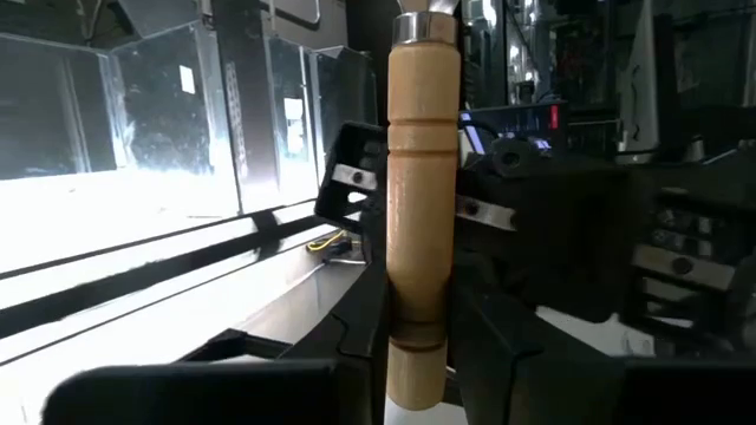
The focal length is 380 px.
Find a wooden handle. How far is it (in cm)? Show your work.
Location: (423, 63)
Edge pixels: (388, 225), (453, 226)
Span in pixels = sqrt((453 - 388)**2 + (226 - 225)**2) = 65 px
Real span ~ 1.7 cm
Distance from the camera = focal length * real span / span in pixels = 380 * 1.7 / 65 = 9.9 cm
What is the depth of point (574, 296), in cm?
14.4
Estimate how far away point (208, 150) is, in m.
1.909
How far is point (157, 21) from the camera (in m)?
1.665
